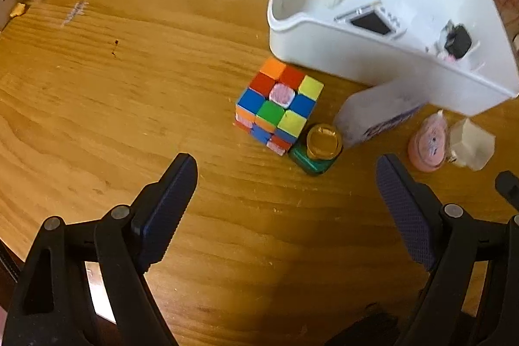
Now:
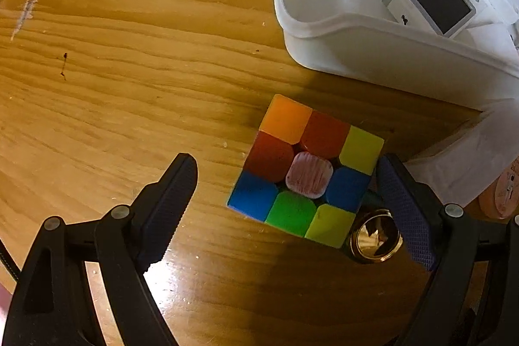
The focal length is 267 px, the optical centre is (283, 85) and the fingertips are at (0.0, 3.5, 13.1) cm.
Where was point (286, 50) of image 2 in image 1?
[270, 50]
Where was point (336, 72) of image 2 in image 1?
[301, 63]
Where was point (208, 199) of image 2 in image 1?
[214, 133]
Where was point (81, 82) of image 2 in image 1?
[130, 60]
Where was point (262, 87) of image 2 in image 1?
[254, 70]
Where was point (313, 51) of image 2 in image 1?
[286, 44]
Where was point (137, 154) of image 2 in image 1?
[168, 105]
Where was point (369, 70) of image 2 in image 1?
[323, 61]
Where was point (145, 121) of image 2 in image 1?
[176, 85]
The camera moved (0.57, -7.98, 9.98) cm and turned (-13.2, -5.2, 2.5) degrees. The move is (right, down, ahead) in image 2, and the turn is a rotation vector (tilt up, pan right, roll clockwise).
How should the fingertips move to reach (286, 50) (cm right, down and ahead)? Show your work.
Match in image 1: (270, 50)
Lens distortion: small
Without the rotation = (270, 50) rotated by (13.2, 5.2, -2.5) degrees = (291, -16)
Shift in y = -16 − 50 = -66 px
Pixels from centre = -16 − 85 = -101 px
Depth = (focal length × move down − pixels from centre × move ahead) ÷ shift = (267 × (-7.98) − (-101) × 9.98) ÷ (-66) = (-2130.66 − (-1007.98)) ÷ (-66) = -1122.68 ÷ (-66) = 17.0 cm
Right of the camera = (x − centre x) × depth ÷ focal length = (286 − 283) × 17.0 ÷ 267 = 0.2 cm
Down from the camera = (y − centre y) × depth ÷ focal length = (50 − 85) × 17.0 ÷ 267 = -2.2 cm
From the fingertips = (right, down, depth) − fingertips = (0.2, -2.2, 17.0) − (0.0, 3.5, 13.1) = (0.2, -5.7, 3.9) cm
Would the fingertips close on that exact spot? no
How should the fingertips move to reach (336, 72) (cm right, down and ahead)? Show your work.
Match in image 1: (301, 63)
Lens distortion: small
Without the rotation = (301, 63) rotated by (13.2, 5.2, -2.5) degrees = (325, -3)
Shift in y = -3 − 72 = -75 px
Pixels from centre = -3 − 85 = -88 px
Depth = (focal length × move down − pixels from centre × move ahead) ÷ shift = (267 × (-7.98) − (-88) × 9.98) ÷ (-75) = (-2130.66 − (-878.24)) ÷ (-75) = -1252.42 ÷ (-75) = 16.7 cm
Right of the camera = (x − centre x) × depth ÷ focal length = (336 − 283) × 16.7 ÷ 267 = 3.3 cm
Down from the camera = (y − centre y) × depth ÷ focal length = (72 − 85) × 16.7 ÷ 267 = -0.8 cm
From the fingertips = (right, down, depth) − fingertips = (3.3, -0.8, 16.7) − (0.0, 3.5, 13.1) = (3.3, -4.3, 3.6) cm
Would the fingertips close on that exact spot? no
